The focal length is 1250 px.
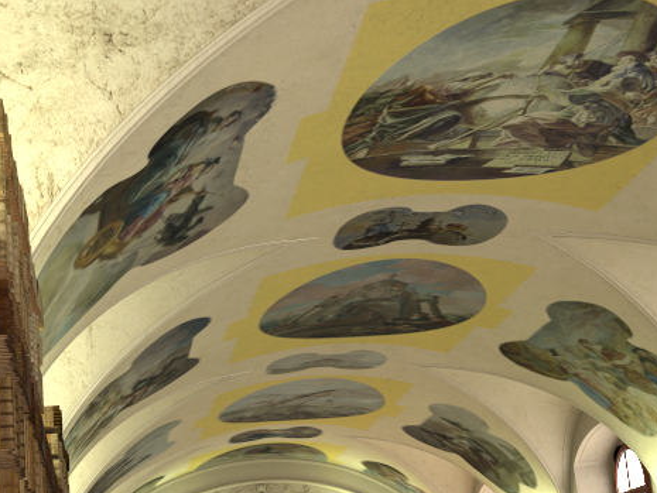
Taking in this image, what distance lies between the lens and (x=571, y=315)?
20.4 meters

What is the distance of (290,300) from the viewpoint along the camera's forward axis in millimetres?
20019

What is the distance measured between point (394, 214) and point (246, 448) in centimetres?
1829

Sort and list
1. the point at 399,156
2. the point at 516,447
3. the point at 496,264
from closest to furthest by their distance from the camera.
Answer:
the point at 399,156 < the point at 496,264 < the point at 516,447

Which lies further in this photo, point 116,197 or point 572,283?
point 572,283

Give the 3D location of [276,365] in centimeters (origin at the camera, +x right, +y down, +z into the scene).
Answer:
(-102, 233, 2454)

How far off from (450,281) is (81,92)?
10.8 meters

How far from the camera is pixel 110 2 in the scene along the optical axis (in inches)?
379

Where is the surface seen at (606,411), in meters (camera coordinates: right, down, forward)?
(5.16, 3.06, 22.87)

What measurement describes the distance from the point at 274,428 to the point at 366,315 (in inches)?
413

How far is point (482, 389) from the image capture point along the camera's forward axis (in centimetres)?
2587

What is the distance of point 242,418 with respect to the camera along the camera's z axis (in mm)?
29448

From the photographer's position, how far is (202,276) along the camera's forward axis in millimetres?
17145

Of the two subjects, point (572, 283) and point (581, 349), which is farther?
point (581, 349)

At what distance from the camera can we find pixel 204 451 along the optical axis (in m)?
32.5

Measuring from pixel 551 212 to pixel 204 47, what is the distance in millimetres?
7962

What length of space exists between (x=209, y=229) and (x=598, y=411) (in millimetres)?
11017

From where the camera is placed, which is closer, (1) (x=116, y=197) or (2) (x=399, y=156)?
(1) (x=116, y=197)

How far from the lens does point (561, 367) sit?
888 inches

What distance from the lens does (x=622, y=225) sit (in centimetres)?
1691

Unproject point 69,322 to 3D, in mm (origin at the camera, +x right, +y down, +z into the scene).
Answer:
(-2756, 823, 13509)

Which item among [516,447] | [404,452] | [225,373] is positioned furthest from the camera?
[404,452]

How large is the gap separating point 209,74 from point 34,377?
125 inches
